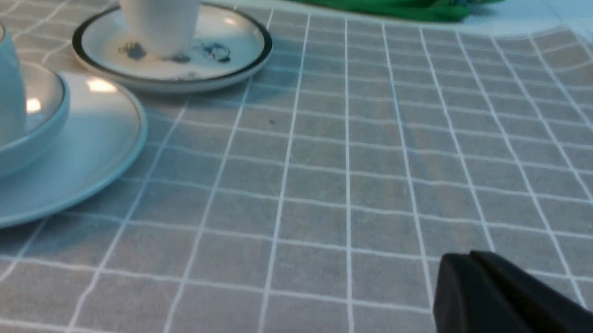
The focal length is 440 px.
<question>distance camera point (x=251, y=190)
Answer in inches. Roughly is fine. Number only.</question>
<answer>13</answer>
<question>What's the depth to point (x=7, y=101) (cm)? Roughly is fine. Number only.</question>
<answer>28</answer>
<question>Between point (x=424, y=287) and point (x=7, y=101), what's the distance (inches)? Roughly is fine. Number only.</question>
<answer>11</answer>
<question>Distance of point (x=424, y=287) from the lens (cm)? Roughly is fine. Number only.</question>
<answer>27</answer>
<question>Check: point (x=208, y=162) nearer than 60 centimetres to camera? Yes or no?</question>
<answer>yes</answer>
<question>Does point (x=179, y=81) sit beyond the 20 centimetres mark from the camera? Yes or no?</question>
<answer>yes</answer>
